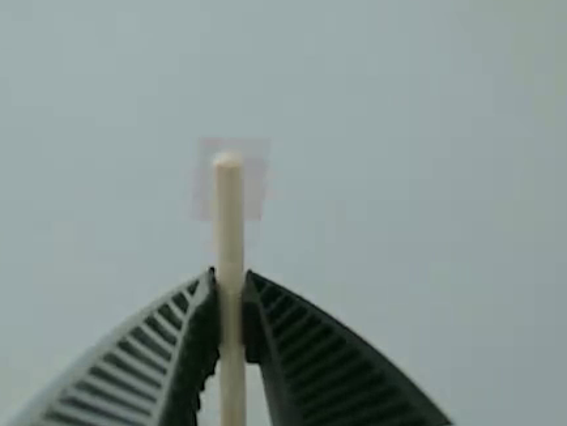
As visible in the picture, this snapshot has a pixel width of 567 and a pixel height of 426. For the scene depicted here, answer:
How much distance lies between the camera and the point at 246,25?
400mm

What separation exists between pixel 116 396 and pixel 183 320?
0.020 meters

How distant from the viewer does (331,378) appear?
91mm

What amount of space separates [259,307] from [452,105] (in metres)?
0.362

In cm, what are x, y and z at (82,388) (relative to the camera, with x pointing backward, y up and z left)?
(-8.8, -2.6, 2.9)

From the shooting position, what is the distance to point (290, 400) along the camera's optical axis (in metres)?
0.088

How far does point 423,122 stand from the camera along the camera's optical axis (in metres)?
0.436

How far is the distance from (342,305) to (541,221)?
0.524ft

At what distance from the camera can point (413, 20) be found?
1.387 feet

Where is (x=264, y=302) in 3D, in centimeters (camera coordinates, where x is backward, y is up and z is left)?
(-11.3, -1.7, 0.4)

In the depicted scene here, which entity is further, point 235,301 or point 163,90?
point 163,90

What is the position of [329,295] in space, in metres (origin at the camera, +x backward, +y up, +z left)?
(-0.456, -0.063, -0.035)

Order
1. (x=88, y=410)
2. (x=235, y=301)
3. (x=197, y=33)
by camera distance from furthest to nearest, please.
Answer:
(x=197, y=33), (x=235, y=301), (x=88, y=410)

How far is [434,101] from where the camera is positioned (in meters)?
0.434

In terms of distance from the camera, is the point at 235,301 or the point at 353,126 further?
the point at 353,126

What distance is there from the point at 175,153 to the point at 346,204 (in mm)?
134

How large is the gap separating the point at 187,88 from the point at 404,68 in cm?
15.8

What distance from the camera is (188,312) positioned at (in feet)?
0.350

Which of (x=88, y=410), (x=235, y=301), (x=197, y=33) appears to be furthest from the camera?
(x=197, y=33)

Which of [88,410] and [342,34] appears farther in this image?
[342,34]

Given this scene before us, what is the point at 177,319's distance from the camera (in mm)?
106

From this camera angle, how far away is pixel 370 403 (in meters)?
0.086
